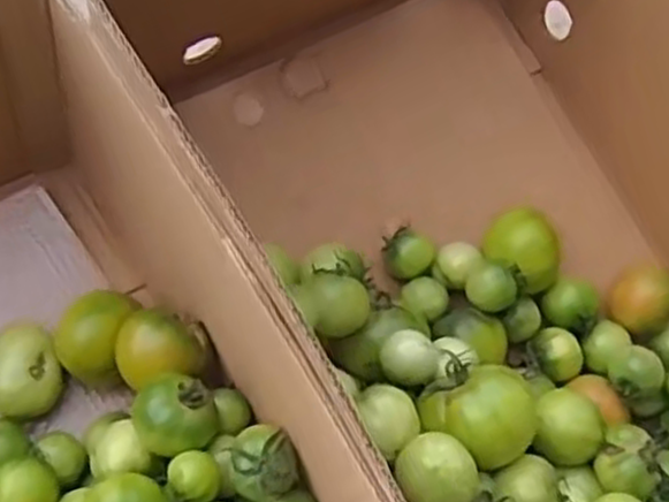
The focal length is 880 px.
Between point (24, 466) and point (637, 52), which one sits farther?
point (637, 52)

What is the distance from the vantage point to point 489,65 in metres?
0.713

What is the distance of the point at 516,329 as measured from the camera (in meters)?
0.633

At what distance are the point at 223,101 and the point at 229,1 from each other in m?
0.075

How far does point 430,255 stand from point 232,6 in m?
0.220

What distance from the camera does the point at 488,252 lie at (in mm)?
641

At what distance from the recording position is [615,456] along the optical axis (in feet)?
1.780

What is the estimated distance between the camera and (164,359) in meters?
0.527

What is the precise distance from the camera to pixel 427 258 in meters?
0.632

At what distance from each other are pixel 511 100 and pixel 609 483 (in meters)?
0.317

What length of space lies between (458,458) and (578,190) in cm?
31.9

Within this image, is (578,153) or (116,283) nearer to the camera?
(116,283)

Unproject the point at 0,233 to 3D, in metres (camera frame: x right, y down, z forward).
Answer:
(-0.232, -0.012, 0.606)

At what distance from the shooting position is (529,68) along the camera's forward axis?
2.346ft

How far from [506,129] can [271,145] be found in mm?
202

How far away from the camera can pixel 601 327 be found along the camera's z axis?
636 millimetres

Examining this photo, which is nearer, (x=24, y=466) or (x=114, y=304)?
(x=24, y=466)

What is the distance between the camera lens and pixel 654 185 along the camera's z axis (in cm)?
67.5

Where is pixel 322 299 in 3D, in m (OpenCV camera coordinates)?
(-0.007, 0.031, 0.548)

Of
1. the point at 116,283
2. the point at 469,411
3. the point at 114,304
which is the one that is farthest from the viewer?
the point at 116,283

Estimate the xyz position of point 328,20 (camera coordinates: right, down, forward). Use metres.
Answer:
(-0.005, -0.173, 0.667)

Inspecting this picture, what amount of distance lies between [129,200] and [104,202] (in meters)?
0.018

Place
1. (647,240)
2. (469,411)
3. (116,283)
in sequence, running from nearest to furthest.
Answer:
1. (469,411)
2. (116,283)
3. (647,240)
